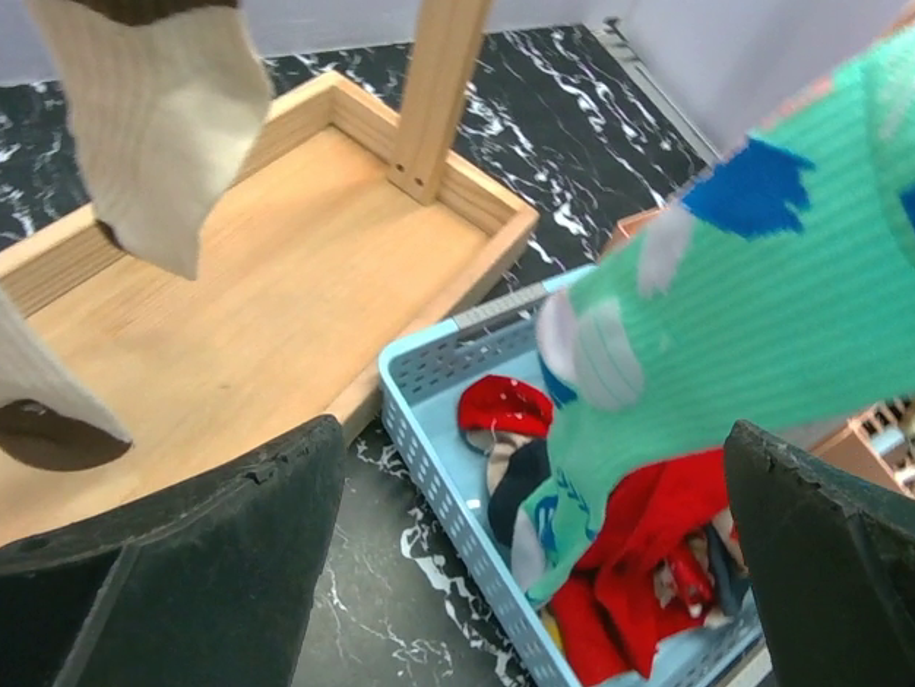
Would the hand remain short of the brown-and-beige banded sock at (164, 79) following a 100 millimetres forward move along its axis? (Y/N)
Y
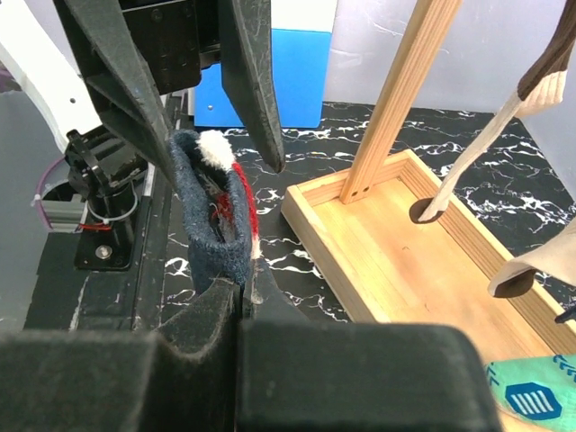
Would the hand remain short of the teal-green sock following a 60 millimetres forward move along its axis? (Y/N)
N
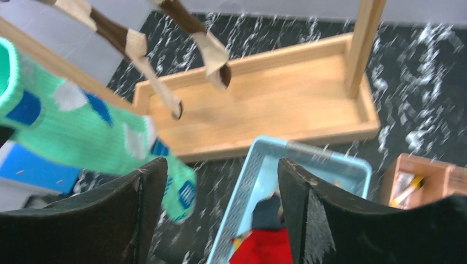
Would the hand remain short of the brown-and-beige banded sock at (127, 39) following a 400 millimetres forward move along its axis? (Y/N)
N
